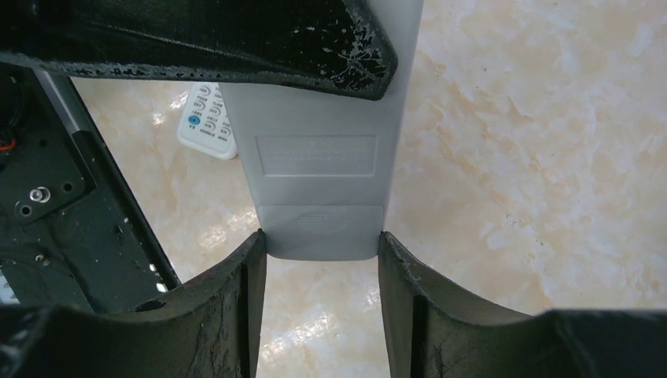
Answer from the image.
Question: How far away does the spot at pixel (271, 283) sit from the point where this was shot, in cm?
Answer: Around 28.0 cm.

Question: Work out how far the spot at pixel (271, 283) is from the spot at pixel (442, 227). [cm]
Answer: They're about 14.6 cm apart.

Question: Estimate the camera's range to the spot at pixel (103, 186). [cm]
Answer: 27.7 cm, roughly.

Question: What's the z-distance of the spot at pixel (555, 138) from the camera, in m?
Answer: I'd estimate 0.266 m.

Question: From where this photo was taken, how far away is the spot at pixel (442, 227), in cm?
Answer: I'd say 27.2 cm.

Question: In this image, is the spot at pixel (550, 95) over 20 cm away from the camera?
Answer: Yep

